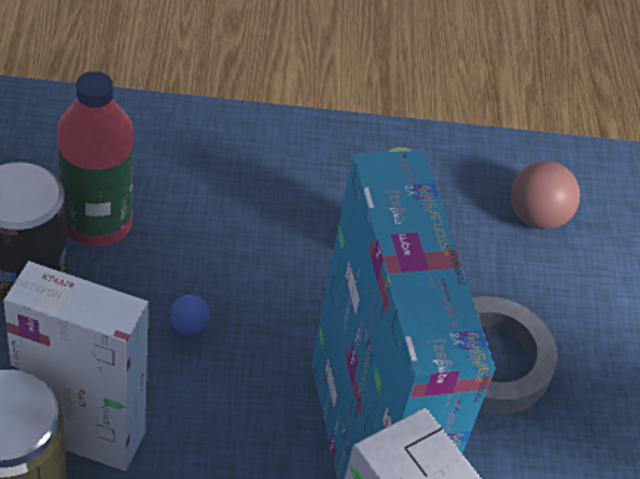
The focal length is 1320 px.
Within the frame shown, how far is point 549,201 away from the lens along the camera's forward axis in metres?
1.25

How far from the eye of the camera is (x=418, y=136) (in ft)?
4.45

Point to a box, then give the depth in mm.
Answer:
(83,357), 967 mm

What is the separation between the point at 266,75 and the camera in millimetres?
2304

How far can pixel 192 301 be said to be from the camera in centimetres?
114.7

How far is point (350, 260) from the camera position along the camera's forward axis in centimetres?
98.7

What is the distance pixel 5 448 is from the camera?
3.089 ft

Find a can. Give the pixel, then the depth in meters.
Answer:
[18, 223], 1.084 meters

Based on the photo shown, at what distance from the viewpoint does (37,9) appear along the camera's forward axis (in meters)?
2.34

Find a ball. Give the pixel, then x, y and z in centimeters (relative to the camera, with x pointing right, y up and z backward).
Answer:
(544, 195), at (21.3, 4.2, -124.6)
